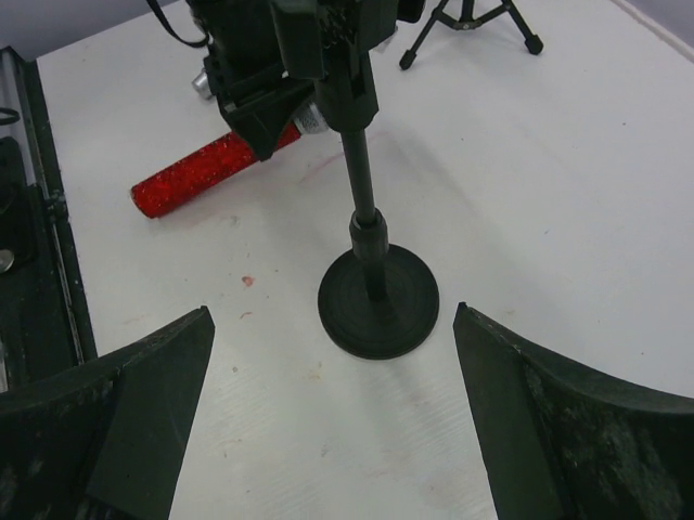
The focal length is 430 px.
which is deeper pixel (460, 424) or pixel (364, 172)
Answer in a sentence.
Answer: Pixel (460, 424) is farther.
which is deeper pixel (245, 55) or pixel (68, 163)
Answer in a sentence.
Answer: Pixel (68, 163) is farther.
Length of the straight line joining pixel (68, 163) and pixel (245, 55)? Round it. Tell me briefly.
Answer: Roughly 13 inches in a straight line.
